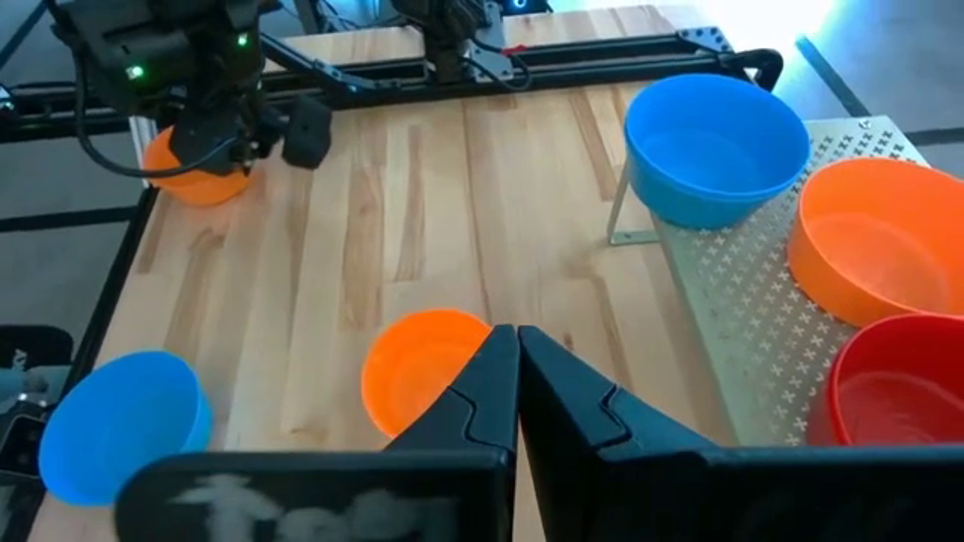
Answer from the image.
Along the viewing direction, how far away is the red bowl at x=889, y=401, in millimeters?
267mm
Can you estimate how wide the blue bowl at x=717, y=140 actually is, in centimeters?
11.3cm
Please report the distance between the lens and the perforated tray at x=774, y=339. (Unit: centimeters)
30.1cm
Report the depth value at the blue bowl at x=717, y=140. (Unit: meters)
0.373m
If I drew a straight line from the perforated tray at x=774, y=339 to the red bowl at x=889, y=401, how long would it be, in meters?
0.062m
